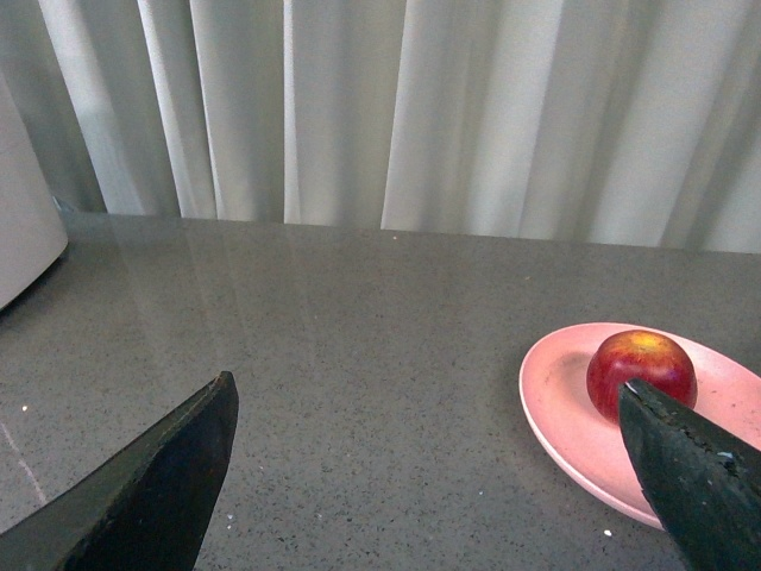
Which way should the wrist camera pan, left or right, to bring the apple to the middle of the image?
right
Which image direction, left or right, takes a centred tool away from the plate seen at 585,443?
left
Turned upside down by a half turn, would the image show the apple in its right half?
no
